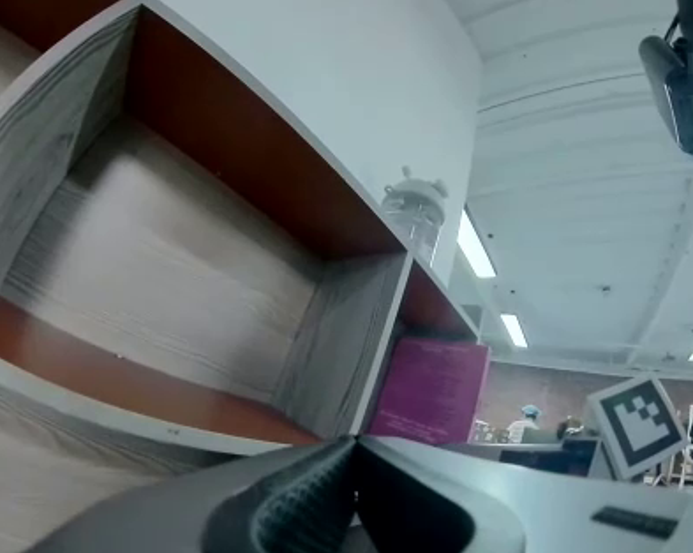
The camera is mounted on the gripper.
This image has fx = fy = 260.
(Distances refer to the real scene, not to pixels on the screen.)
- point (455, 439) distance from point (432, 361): 124 mm
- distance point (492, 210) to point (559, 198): 551 mm
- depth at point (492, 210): 2085 mm
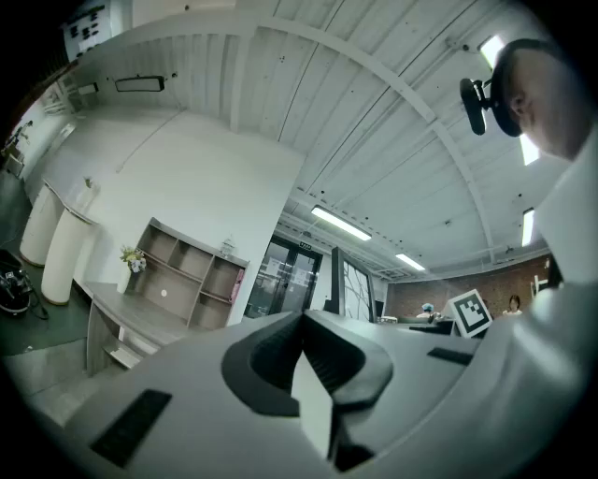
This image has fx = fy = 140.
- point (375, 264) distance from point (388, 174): 3073 mm
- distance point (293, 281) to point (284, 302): 609 mm
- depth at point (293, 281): 3652 mm
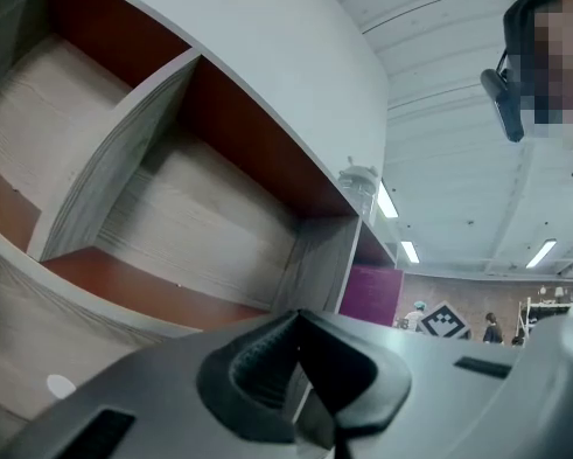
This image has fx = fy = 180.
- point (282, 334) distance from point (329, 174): 195 mm
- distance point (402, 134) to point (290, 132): 1970 mm
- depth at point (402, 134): 1477 mm
